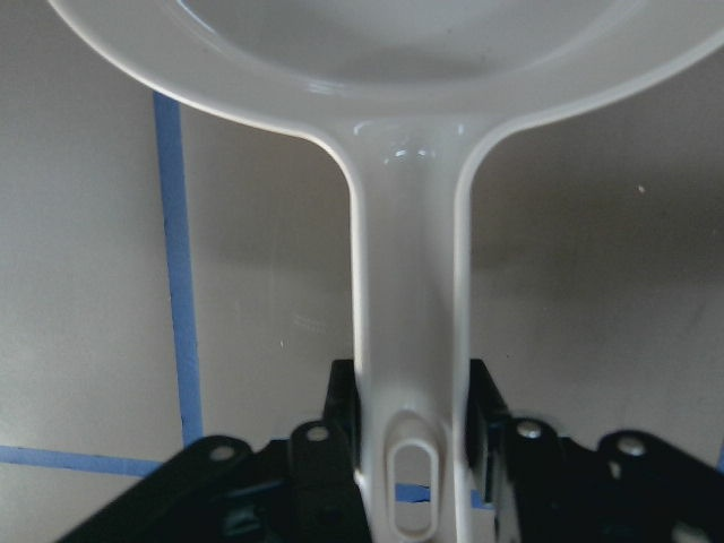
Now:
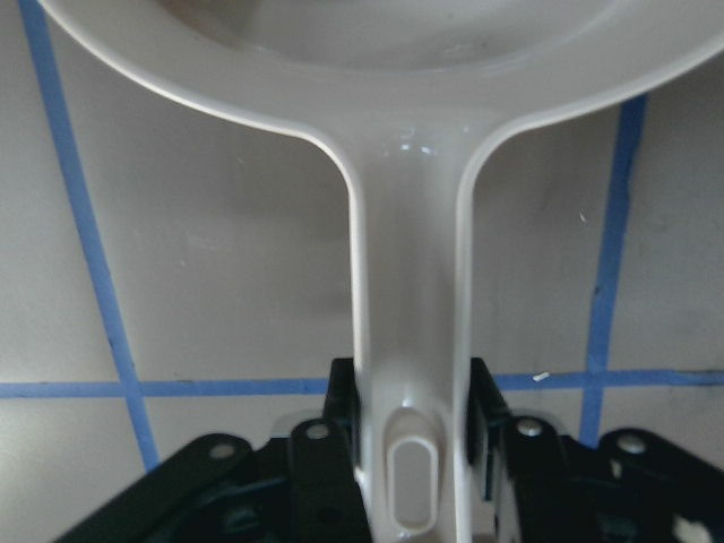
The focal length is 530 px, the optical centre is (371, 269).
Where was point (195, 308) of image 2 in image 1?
[285, 391]
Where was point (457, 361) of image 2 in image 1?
moved
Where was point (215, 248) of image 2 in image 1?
[321, 329]
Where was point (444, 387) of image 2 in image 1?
moved
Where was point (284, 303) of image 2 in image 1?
hidden
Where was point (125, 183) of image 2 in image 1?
[233, 251]
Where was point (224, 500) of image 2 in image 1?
on the gripper
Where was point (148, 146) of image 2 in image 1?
[267, 215]
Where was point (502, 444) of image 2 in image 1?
on the gripper
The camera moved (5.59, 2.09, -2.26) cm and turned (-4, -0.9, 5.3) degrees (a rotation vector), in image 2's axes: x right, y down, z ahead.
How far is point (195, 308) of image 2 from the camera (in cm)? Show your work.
Match in image 1: (285, 391)
Lens distortion: small
With the camera's turn undone = (285, 391) rotated by (4, 0.9, -5.3) degrees = (304, 359)
Disparity in x = 304 − 195 = 109 px
Pixels from centre = 304 − 371 = -67 px
Depth = (focal length × move right − pixels from centre × move ahead) / disparity = (530 × 5.59 − (-67) × (-2.26)) / 109 = (2962.7 − 151.42) / 109 = 2811.28 / 109 = 25.8 cm
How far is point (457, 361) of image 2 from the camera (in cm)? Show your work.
Match in image 1: it moved, so can't triangulate
Estimated depth ≈ 14.8 cm
